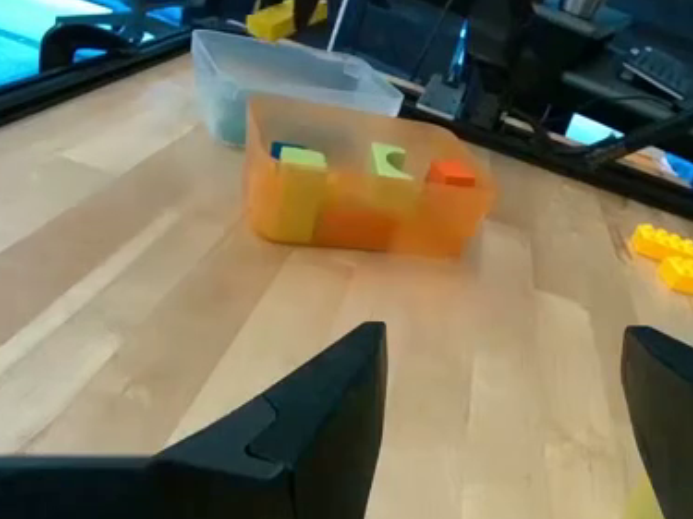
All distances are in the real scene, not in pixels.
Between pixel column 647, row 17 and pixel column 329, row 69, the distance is 3160 millimetres.
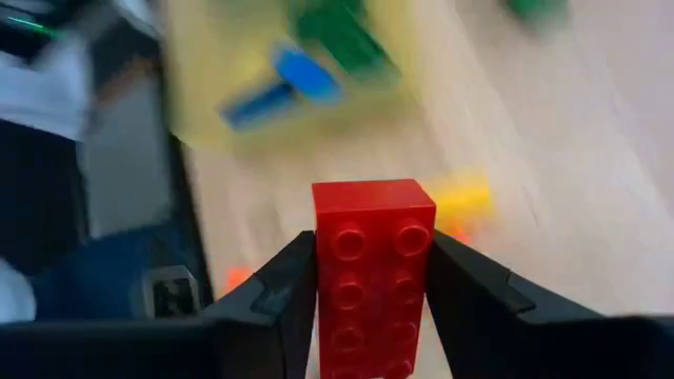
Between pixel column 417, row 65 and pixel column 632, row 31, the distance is 125 millimetres.
